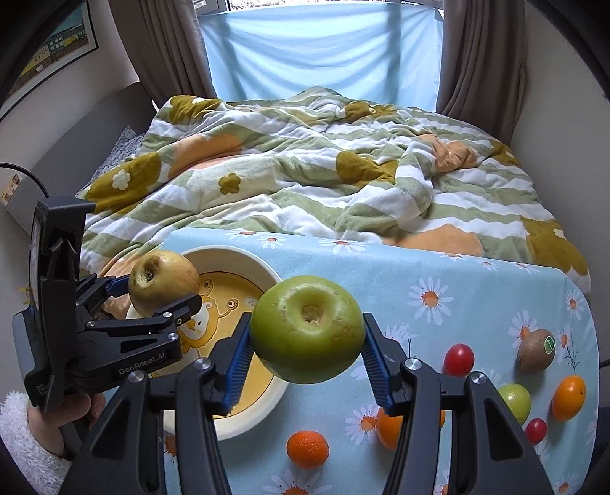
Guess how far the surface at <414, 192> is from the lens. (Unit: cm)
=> 46.6 cm
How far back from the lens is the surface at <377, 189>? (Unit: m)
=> 0.478 m
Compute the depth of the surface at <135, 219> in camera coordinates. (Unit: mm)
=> 578 mm
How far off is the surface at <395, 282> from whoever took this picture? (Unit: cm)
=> 23.9 cm
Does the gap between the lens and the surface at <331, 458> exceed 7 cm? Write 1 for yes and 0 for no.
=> 1
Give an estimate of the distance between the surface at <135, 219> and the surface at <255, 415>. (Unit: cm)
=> 69.4 cm
